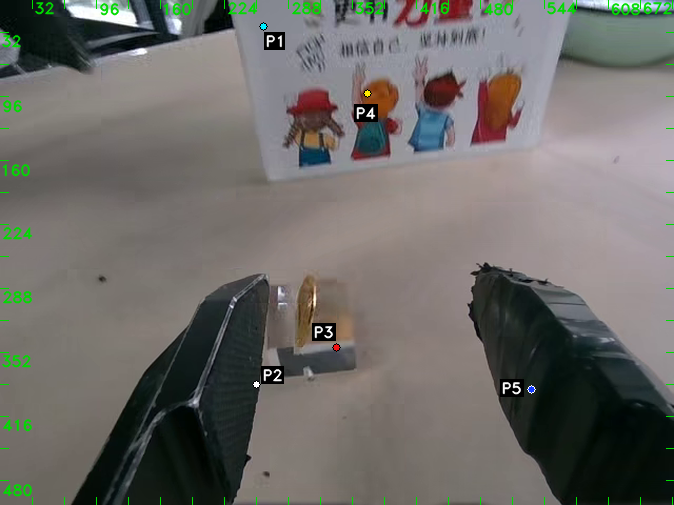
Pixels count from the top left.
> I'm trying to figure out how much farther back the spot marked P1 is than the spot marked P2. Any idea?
9.4cm
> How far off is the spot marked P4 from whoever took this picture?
20.4cm
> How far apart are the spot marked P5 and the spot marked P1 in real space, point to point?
18.0cm
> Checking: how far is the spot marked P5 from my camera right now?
7.4cm
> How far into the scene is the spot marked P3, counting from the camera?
13.7cm
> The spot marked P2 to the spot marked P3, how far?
5.1cm
